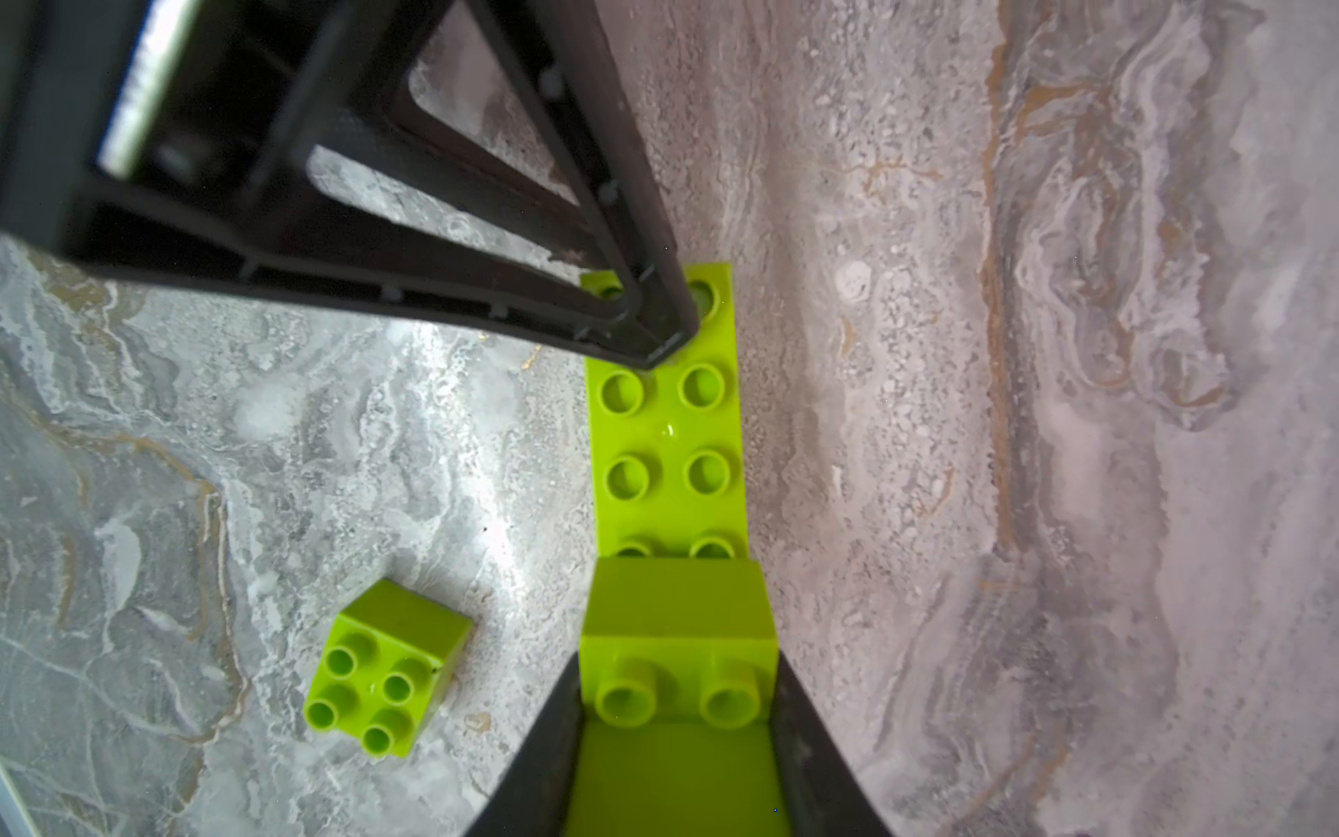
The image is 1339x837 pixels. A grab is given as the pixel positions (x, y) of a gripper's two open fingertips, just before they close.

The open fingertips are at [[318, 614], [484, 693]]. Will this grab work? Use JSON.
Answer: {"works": true}

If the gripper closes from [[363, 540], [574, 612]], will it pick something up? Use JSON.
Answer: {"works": false, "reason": "misses"}

